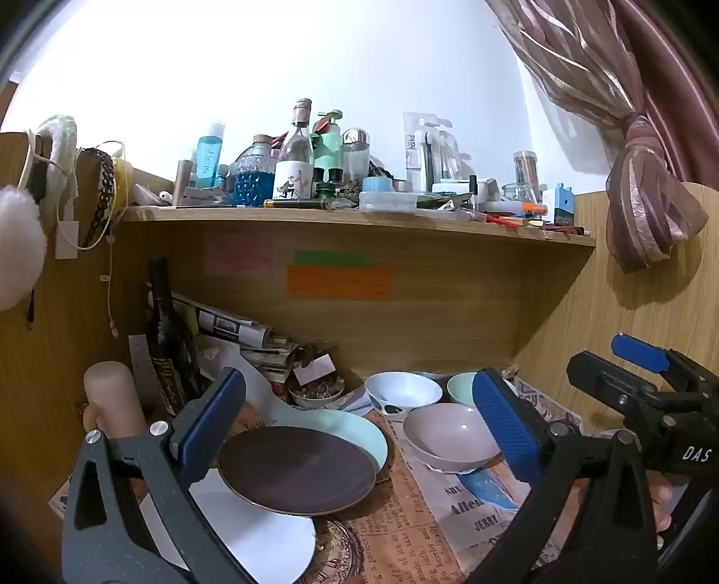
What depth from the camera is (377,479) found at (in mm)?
306

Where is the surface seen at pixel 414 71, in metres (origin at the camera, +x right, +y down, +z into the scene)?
(0.131, -0.506, 0.480)

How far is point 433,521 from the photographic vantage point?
22.2 centimetres

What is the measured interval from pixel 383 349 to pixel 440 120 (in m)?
0.486

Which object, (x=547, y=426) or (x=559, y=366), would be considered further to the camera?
(x=559, y=366)

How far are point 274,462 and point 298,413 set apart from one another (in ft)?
0.422

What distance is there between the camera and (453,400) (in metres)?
0.453

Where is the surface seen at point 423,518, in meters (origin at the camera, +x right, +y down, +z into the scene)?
(0.075, 0.263, 0.230)

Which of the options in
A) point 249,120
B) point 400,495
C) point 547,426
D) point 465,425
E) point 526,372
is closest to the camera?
point 547,426

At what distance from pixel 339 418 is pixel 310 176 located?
381 millimetres

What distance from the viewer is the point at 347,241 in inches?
20.53

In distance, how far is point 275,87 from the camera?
46.4 cm

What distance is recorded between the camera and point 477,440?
1.186 ft

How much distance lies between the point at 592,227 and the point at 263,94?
69.9cm

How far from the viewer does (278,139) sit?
0.432 m

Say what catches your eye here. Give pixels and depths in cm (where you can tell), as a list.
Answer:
- pale cylinder [113, 395]
- white plate [252, 535]
- dark wine bottle [164, 324]: 29.8 cm
- small filled dish [315, 393]: 46.5 cm
- dark brown plate [297, 470]: 30.1 cm
- pale teal plate [360, 427]: 41.2 cm

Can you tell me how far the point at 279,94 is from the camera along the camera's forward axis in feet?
1.534

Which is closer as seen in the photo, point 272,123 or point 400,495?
point 400,495
